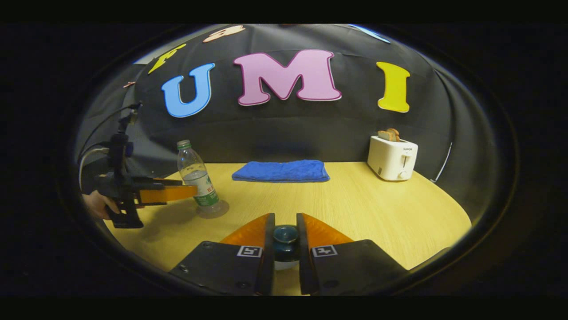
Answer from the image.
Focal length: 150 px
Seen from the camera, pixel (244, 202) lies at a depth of 388 mm.
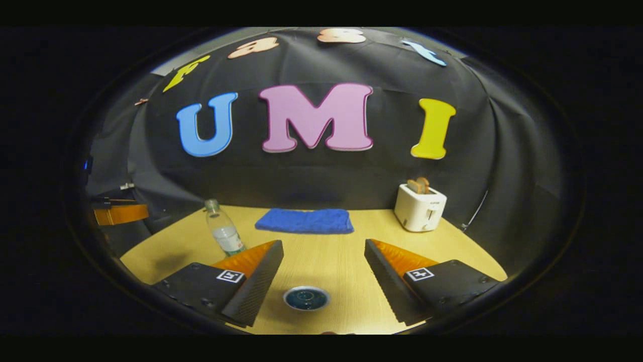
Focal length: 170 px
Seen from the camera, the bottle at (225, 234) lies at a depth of 291 mm.
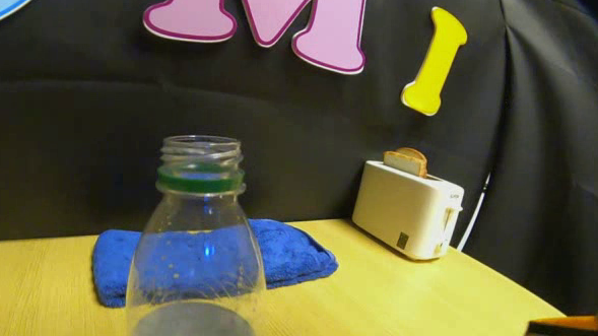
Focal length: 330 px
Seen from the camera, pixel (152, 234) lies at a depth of 101 mm.
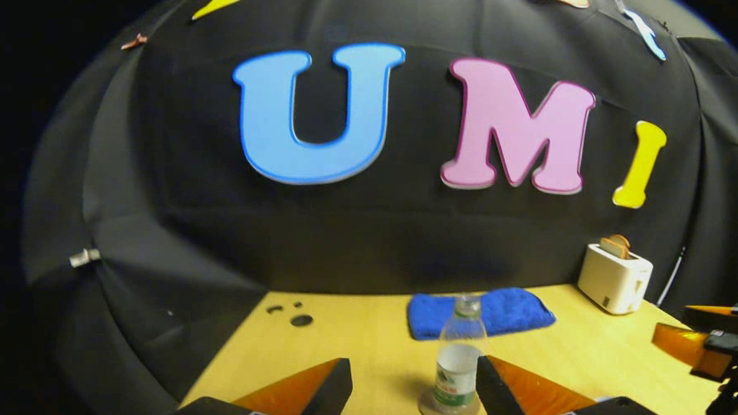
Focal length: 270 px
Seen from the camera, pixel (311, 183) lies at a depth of 551 mm.
